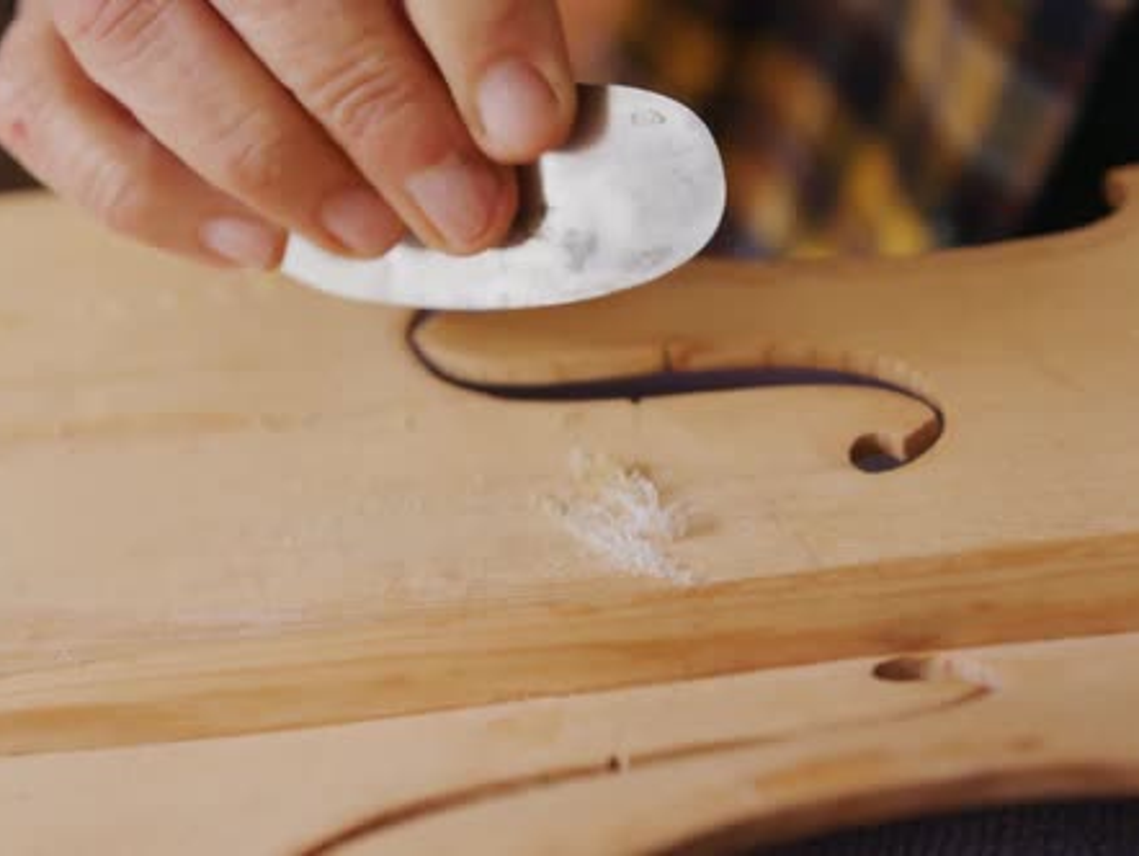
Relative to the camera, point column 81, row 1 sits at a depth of 36 cm.
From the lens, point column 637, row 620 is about 32 cm away.
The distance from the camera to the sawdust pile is 34 cm.
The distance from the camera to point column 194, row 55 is 35 cm.
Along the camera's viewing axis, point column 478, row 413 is 36 cm out.
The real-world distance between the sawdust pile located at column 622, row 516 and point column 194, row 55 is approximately 10 cm.
